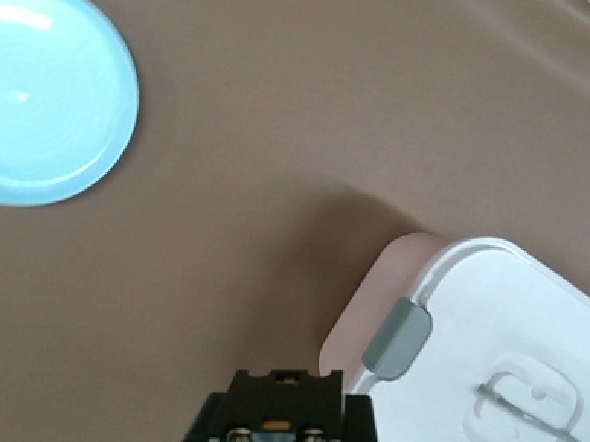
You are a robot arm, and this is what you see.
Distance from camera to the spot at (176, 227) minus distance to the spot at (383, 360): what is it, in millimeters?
About 99 millimetres.
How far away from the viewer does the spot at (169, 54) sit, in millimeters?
About 534 millimetres.
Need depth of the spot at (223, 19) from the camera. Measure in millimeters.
About 539 millimetres.
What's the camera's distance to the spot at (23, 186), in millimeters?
About 516 millimetres.
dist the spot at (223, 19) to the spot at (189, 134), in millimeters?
About 109 millimetres.
